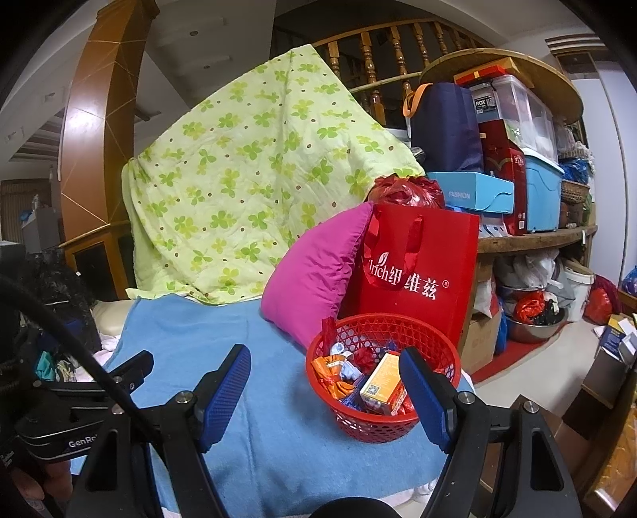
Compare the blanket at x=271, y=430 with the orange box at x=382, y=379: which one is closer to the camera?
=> the orange box
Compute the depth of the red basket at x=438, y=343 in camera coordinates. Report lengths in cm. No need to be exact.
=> 38 cm
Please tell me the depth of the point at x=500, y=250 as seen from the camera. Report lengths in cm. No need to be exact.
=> 61 cm
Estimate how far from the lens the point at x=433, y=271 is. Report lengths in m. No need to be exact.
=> 0.43 m
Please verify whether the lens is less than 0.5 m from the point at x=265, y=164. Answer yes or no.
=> no
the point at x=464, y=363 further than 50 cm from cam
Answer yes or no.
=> yes
